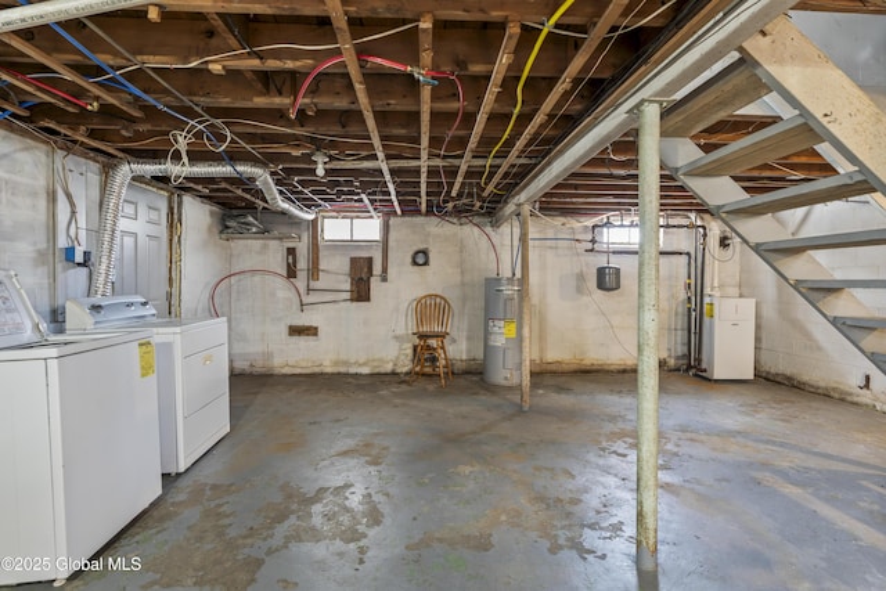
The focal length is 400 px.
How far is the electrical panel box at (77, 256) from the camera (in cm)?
273.8
